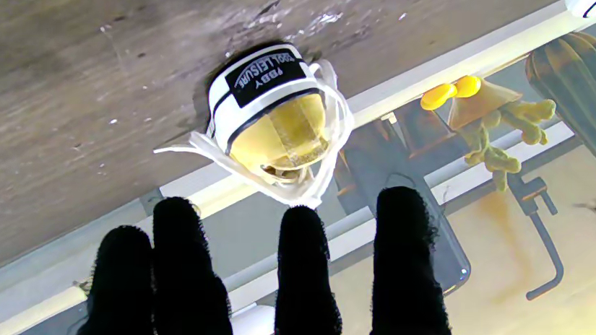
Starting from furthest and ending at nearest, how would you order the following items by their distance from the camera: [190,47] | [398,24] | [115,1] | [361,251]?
[361,251] > [398,24] > [190,47] > [115,1]

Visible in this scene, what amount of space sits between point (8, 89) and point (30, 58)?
0.78 inches

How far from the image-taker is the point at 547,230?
549mm

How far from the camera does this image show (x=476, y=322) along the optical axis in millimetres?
534

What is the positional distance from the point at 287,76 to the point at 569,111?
52.0cm

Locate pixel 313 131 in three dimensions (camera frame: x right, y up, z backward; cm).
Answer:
(0.8, 2.0, -22.7)

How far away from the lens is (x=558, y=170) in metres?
0.561

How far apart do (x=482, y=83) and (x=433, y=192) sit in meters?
0.163

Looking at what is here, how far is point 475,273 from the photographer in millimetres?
543

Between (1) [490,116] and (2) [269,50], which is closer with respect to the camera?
(2) [269,50]

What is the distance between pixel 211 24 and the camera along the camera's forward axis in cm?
16.3

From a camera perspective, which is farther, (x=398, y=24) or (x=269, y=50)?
(x=398, y=24)

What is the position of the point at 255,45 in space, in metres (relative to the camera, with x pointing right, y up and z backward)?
(-0.023, 0.063, -0.207)

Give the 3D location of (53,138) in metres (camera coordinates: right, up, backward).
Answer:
(-0.123, 0.015, -0.190)

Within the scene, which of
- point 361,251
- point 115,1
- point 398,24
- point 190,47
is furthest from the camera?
point 361,251

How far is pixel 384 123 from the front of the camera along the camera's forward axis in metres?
0.551

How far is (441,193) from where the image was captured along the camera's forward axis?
55.0 cm

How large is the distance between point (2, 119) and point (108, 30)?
0.206 ft

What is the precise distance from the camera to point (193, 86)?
0.220 m

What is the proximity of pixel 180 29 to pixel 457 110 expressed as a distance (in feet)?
1.577

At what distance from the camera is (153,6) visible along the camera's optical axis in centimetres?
13.2

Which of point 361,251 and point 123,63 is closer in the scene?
point 123,63

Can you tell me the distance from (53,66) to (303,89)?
0.122 meters
